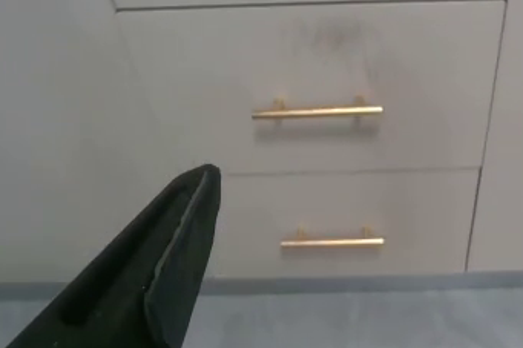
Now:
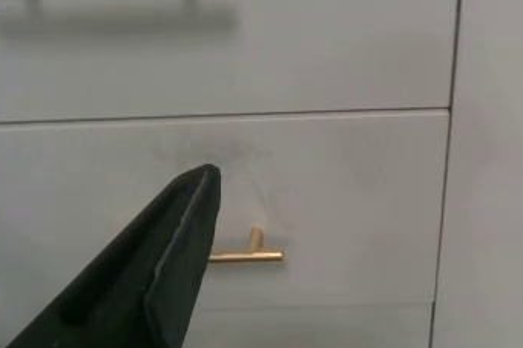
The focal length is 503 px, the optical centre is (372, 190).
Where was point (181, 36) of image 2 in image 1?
out of view
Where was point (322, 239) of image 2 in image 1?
[405, 107]
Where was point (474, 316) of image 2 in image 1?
[507, 185]
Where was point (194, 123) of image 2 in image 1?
[334, 7]
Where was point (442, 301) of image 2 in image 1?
[484, 168]
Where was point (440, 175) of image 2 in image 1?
[492, 52]
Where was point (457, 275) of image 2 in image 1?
[497, 143]
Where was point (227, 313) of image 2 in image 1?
[324, 177]
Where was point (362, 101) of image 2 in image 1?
out of view
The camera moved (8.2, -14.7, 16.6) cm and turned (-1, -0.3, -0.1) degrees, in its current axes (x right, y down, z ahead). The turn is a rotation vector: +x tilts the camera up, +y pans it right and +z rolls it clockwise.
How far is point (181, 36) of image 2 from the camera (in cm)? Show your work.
In image 1: out of view, so can't triangulate
Depth ≈ 28.6 cm
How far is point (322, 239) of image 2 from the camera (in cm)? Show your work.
In image 1: (405, 107)
Lens distortion: small
Corrected for the turn = (405, 107) rotated by (1, 0.3, 0.1) degrees = (408, 98)
Disparity in y = 98 − 239 = -141 px
Pixels from centre = 98 − 190 = -92 px
Depth = (focal length × move down − pixels from centre × move ahead) / disparity = (503 × (-14.7) − (-92) × 16.6) / (-141) = (-7394.1 − (-1527.2)) / (-141) = -5866.9 / (-141) = 41.6 cm
